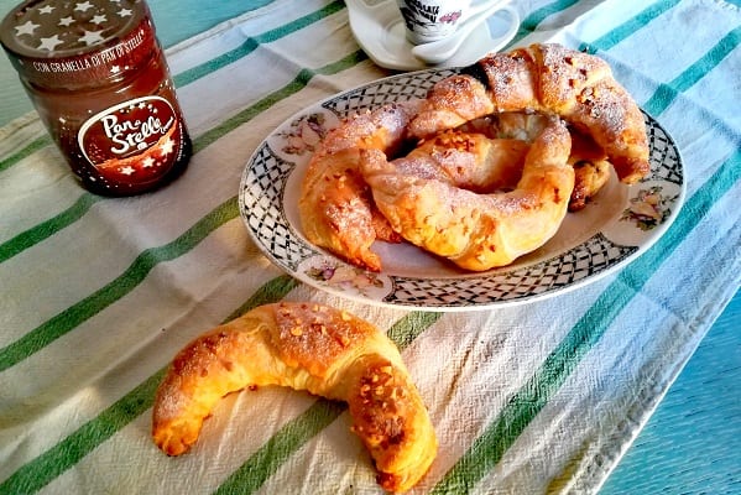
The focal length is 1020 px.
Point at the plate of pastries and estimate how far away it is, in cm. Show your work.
Pixel: (465, 185)
Edges: (243, 207), (681, 159)
Size in pixels = √((681 − 243)² + (207 − 159)²) = 441 px
Real size ≈ 25.6 cm
Distance from the camera = focal length × real size ÷ size in pixels = 1020 × 25.6 ÷ 441 = 59.2 cm
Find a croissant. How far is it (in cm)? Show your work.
Pixel: (311, 369)
Edges: (175, 359), (422, 404)
Size in pixels = √((422 − 175)² + (404 − 359)²) = 251 px
Real size ≈ 12.7 cm
Distance from the camera = focal length × real size ÷ size in pixels = 1020 × 12.7 ÷ 251 = 51.6 cm
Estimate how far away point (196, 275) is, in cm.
60.7
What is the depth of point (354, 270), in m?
0.569
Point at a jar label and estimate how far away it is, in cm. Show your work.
Pixel: (132, 140)
Edges: (83, 152), (178, 128)
Size in pixels = √((178 − 83)² + (152 − 128)²) = 98 px
Real size ≈ 5.9 cm
Distance from the camera = focal length × real size ÷ size in pixels = 1020 × 5.9 ÷ 98 = 61.4 cm
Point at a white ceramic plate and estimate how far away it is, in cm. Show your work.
Pixel: (424, 270)
Edges: (239, 203), (658, 236)
Size in pixels = √((658 − 239)² + (236 − 203)²) = 420 px
Real size ≈ 24.0 cm
Distance from the camera = focal length × real size ÷ size in pixels = 1020 × 24.0 ÷ 420 = 58.3 cm
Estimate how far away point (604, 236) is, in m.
0.577
